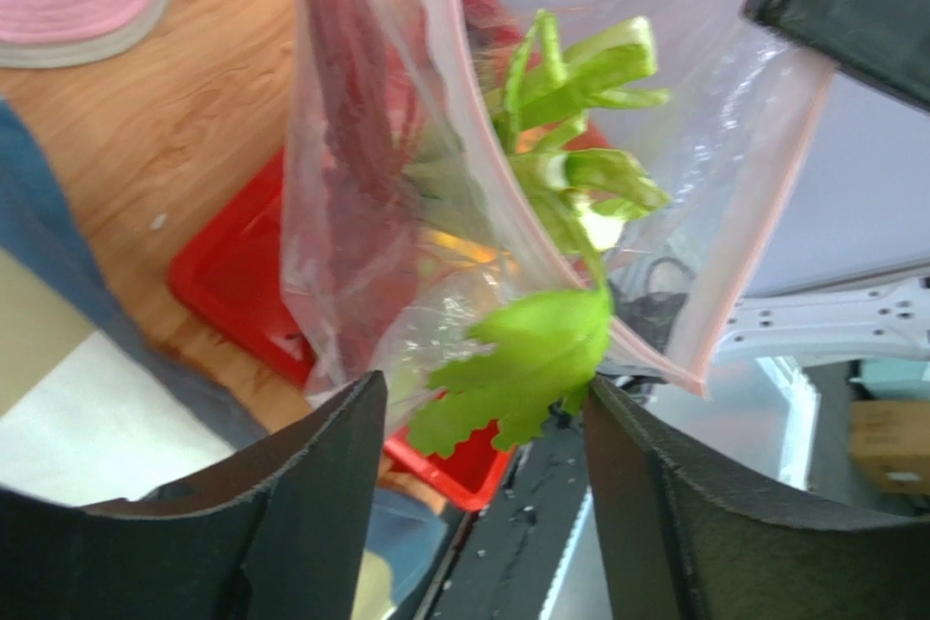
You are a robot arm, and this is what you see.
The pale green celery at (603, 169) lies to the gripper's right.
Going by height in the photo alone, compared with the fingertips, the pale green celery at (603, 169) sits higher.
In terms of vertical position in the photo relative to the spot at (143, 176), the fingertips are further down.
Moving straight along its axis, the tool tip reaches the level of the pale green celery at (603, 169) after 4 cm.
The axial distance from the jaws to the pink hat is 27 cm.
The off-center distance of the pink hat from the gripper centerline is 30 cm to the left.
